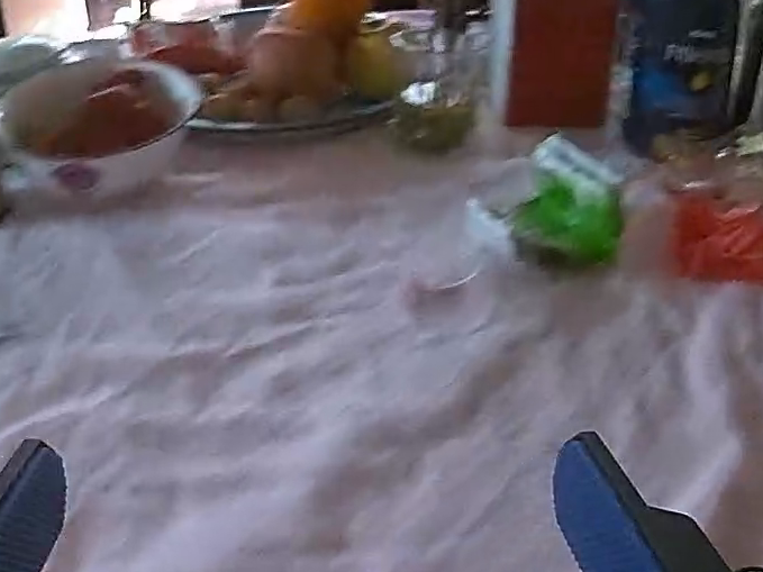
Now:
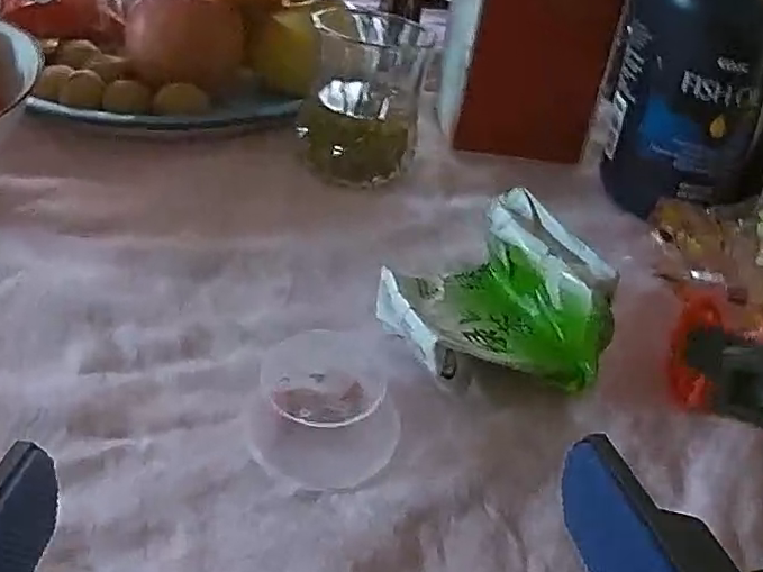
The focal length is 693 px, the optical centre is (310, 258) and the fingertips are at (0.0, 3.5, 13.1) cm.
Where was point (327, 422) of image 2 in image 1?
[444, 297]
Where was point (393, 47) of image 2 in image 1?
[453, 54]
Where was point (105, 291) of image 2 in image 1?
[274, 239]
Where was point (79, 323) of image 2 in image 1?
[262, 259]
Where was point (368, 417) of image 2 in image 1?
[471, 293]
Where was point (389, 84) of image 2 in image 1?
[454, 82]
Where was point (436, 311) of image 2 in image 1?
[508, 224]
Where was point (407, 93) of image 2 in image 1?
[467, 88]
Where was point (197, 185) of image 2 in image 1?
[323, 167]
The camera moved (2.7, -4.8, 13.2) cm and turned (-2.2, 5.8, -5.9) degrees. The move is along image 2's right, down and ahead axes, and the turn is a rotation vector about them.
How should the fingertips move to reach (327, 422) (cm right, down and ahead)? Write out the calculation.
Match in image 1: (444, 297)
Lens distortion: small
Without the rotation = (444, 297) rotated by (2.2, -5.8, 5.9) degrees = (369, 280)
Parallax in y = 280 - 422 = -142 px
Pixels from centre = 280 - 258 = 22 px
Depth = (focal length * move down - pixels from centre * move ahead) / parallax = (693 * (-4.8) - 22 * 13.2) / (-142) = (-3326.4 - 290.4) / (-142) = -3616.8 / (-142) = 25.5 cm
Right of the camera = (x - centre x) * depth / focal length = (327 - 310) * 25.5 / 693 = 0.6 cm
Down from the camera = (y - centre y) * depth / focal length = (422 - 258) * 25.5 / 693 = 6.0 cm
From the fingertips = (right, down, depth) - fingertips = (0.6, 6.0, 25.5) - (0.0, 3.5, 13.1) = (0.6, 2.5, 12.4) cm
Between the fingers? no
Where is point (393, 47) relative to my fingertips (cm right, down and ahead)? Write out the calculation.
Match in image 1: (453, 54)
Lens distortion: too large to triangulate
Depth by eye ≈ 34.2 cm
Right of the camera ≈ 4.3 cm
Down from the camera ≈ -10.8 cm
From the fingertips = (right, down, depth) - fingertips = (4.3, -10.8, 34.2) - (0.0, 3.5, 13.1) = (4.3, -14.3, 21.1) cm
Between the fingers? no
